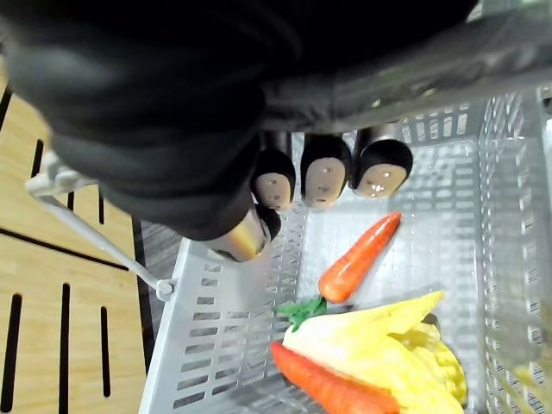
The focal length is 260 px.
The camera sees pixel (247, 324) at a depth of 10.2 inches.
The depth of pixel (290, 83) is 2.5 inches.
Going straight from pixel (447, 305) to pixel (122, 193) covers 10.9 inches.
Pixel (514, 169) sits 6.2 inches from the camera.
